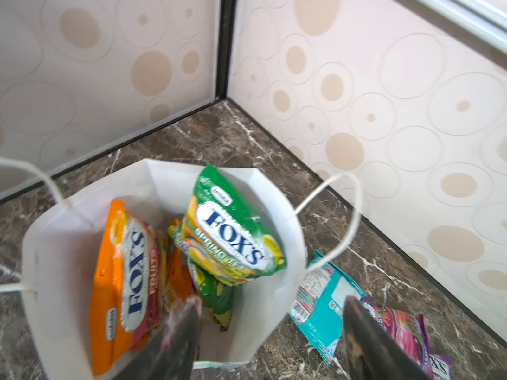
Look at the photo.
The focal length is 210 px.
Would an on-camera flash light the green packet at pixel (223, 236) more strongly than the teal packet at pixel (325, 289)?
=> yes
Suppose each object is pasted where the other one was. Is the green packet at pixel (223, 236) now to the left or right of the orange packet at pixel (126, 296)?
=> left
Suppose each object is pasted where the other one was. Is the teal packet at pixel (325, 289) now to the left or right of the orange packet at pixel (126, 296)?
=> left
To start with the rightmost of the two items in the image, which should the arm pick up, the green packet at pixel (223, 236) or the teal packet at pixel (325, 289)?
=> the teal packet
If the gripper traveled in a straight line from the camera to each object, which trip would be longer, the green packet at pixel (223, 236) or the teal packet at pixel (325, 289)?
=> the teal packet
